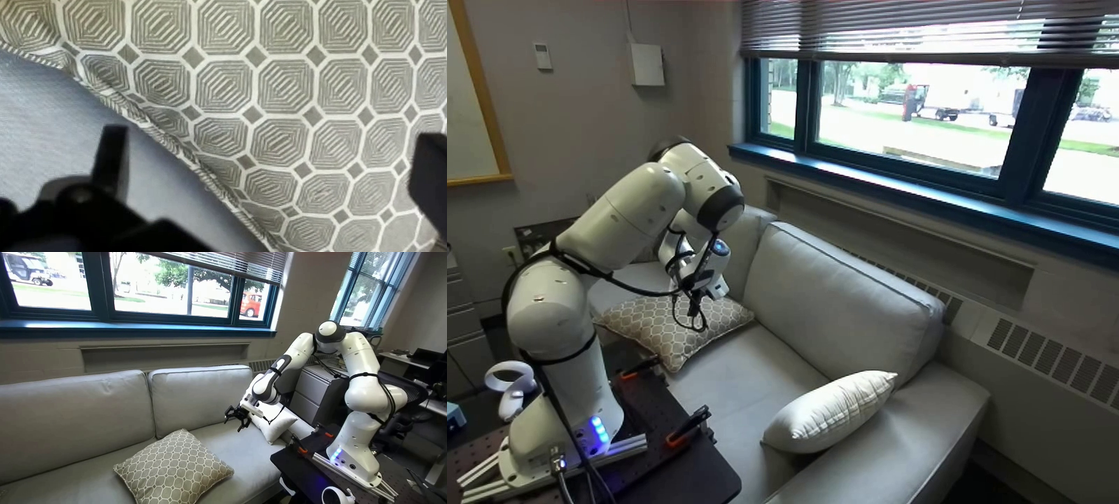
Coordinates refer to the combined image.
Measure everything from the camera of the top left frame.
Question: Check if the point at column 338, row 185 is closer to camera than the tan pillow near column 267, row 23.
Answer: Nope.

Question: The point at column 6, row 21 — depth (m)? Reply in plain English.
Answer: The point at column 6, row 21 appears at a camera distance of 0.336 metres.

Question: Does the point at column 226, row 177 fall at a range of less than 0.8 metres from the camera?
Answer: Yep.

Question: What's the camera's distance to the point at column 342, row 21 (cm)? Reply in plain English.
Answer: Along the camera's viewing axis, the point at column 342, row 21 is 40.3 centimetres out.

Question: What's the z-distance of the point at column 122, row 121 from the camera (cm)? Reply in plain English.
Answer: In camera coordinates, the point at column 122, row 121 has a depth of 46.1 centimetres.

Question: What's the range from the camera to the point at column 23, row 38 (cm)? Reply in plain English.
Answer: The depth of the point at column 23, row 38 is 34.2 centimetres.

